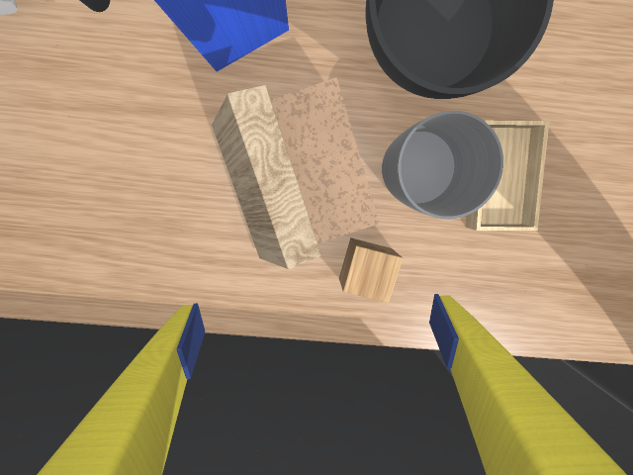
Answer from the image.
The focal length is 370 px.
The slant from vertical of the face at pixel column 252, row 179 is 23 degrees.
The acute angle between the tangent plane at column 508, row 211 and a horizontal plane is 0 degrees.
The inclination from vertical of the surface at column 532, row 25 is 3 degrees.
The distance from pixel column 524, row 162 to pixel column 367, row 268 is 19.5 cm.
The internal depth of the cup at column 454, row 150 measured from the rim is 8.2 cm.
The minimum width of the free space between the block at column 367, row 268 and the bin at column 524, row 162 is 7.9 cm.
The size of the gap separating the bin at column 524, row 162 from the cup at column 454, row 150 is 1.3 cm.
